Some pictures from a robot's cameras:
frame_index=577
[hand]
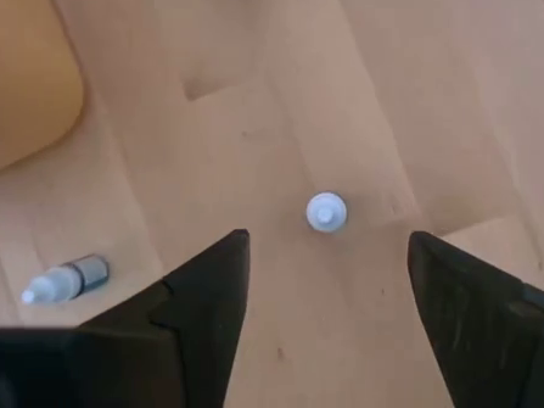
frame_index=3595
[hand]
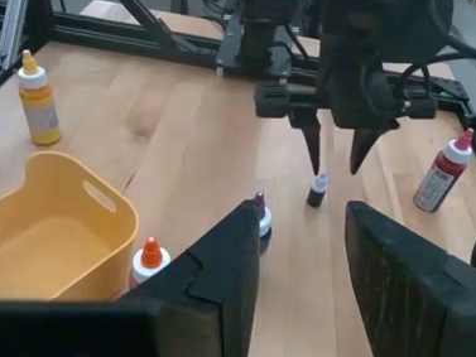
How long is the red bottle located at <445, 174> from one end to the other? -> 4.6 inches
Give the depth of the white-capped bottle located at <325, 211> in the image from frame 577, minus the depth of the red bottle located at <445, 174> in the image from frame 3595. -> -12.5 inches
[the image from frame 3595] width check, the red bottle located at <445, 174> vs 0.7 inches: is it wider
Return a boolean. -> true
